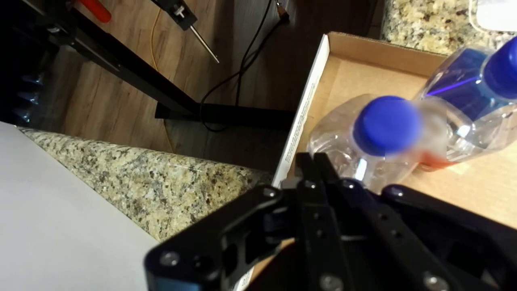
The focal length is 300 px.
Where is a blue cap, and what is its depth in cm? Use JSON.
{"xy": [499, 72], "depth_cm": 15.2}
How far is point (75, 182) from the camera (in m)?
0.364
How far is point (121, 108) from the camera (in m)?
1.417
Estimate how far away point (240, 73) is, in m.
1.332
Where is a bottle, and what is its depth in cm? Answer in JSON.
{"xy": [467, 95], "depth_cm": 18.0}
